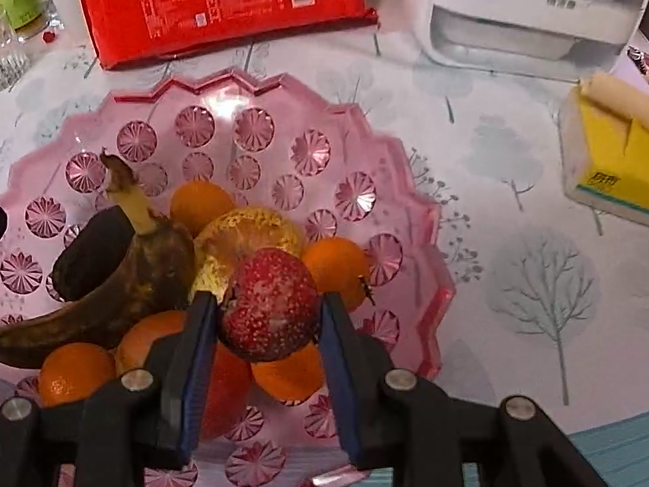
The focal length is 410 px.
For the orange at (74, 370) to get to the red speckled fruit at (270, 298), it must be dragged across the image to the right.
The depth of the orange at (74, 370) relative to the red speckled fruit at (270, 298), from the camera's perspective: farther.
